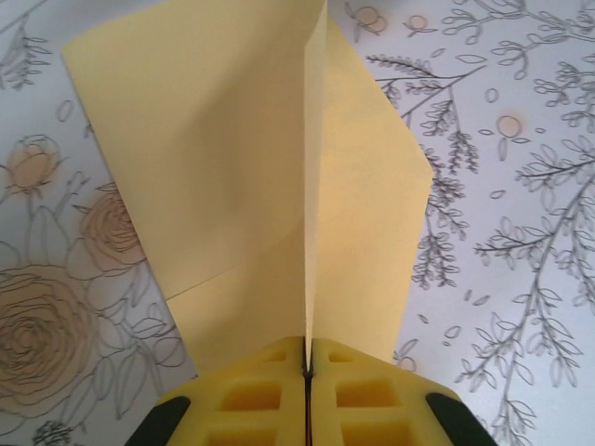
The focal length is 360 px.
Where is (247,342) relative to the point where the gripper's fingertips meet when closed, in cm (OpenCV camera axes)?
(-1.7, 0.1, 1.3)

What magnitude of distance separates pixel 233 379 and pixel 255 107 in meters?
0.090

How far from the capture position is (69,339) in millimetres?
106

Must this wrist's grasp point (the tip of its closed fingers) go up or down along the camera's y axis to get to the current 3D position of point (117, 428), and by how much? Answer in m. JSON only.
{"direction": "down", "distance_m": 0.023}

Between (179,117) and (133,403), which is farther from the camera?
(179,117)

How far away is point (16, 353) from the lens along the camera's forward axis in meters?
0.104

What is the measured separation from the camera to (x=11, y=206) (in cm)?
11.6

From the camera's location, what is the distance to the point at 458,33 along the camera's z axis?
0.468 feet

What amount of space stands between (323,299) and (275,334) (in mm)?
18

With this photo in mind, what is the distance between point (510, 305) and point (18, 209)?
0.161m

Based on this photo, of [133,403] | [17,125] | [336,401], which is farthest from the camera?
[17,125]

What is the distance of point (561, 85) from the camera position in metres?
0.138

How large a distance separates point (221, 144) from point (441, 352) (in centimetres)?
9.6

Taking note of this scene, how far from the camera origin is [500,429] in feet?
0.341

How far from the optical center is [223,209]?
0.116 meters

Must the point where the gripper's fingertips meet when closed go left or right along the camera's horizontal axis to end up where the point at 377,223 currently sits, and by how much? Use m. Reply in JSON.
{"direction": "right", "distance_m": 0.024}

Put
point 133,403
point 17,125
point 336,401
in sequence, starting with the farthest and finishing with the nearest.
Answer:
point 17,125
point 133,403
point 336,401

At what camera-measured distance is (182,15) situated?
135 mm

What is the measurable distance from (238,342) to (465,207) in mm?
86

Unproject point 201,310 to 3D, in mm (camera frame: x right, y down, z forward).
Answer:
(-30, 26, 109)

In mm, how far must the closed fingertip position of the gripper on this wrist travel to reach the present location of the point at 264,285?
26

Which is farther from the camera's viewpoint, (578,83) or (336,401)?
(578,83)

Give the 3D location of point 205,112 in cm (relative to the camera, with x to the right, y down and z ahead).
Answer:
(-3.3, -3.8, 12.4)

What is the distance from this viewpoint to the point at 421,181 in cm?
12.4

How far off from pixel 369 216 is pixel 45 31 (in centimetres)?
13.9

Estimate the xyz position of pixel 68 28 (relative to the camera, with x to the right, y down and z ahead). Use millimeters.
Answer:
(-88, -74, 136)

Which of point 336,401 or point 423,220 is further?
point 423,220
